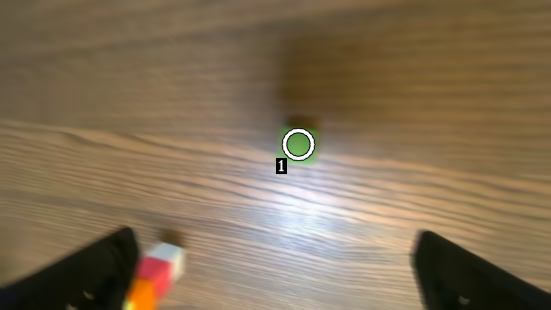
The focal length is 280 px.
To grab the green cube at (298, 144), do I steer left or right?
Right

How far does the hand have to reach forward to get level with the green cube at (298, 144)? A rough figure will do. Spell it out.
Thirteen centimetres

